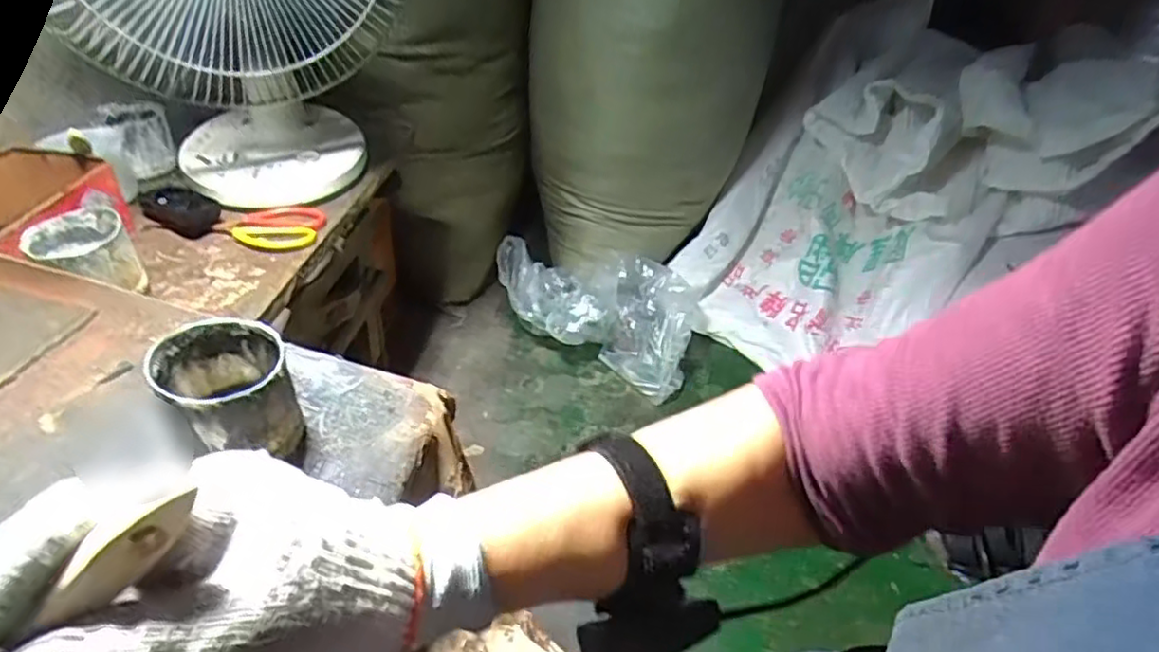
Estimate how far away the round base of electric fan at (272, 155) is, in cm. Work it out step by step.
Opposite edges: (178, 166), (366, 142)
Actual span ~ 27.0 cm
Span in pixels = sqrt((366 - 178)**2 + (166 - 142)**2) = 190 px
Focal length ~ 670 px
Distance = focal length * actual span / span in pixels = 670 * 27.0 / 190 = 95.2 cm
